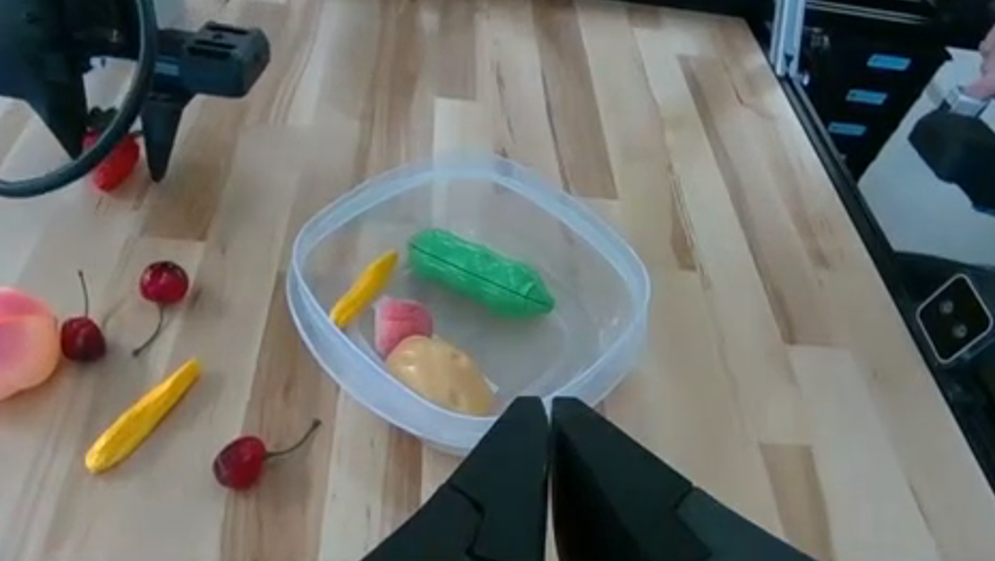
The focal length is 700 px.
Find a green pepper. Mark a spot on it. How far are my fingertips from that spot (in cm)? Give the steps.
Where the fingertips would meet: at (559, 434), depth ≈ 11.0 cm
Green pepper: at (480, 275), depth ≈ 39.2 cm
Ahead = object depth - fingertip depth = 39.2 - 11.0 = 28.2 cm
Right of the fingertips ≈ -1.9 cm
Down from the fingertips ≈ -4.1 cm
Total distance = √(ahead² + right² + down²) = √(28.2² + (-1.9)² + (-4.1)²) = 28.6 cm
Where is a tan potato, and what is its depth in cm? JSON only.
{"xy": [441, 373], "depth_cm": 34.9}
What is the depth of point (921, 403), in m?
0.416
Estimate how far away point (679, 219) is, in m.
0.491
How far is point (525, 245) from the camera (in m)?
0.452
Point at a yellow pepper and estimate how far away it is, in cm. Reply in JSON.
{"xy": [140, 414], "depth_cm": 32.6}
